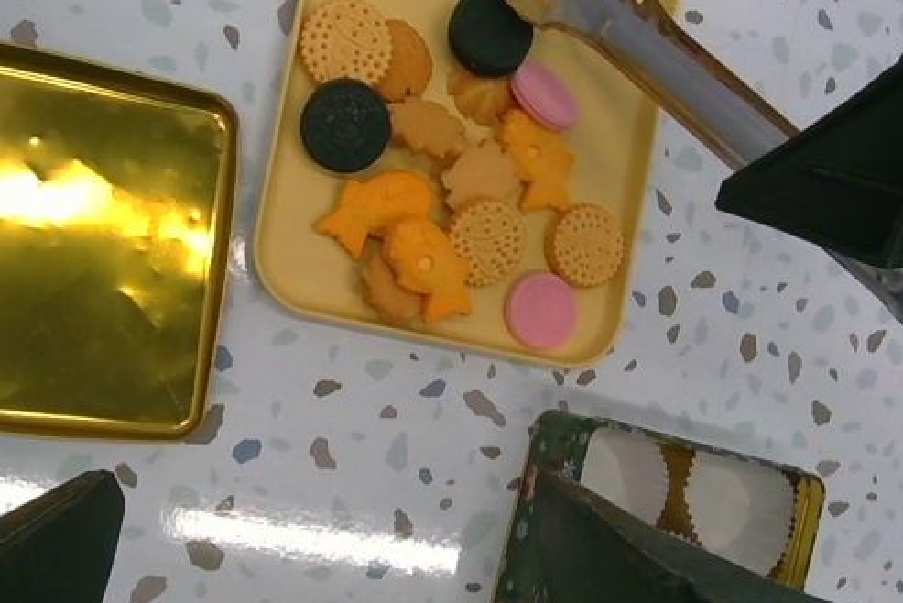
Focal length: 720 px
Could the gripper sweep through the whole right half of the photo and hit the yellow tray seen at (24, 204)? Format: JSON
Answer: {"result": "no"}
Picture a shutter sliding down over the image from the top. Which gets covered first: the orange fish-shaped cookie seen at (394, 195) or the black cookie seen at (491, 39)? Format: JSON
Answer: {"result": "the black cookie"}
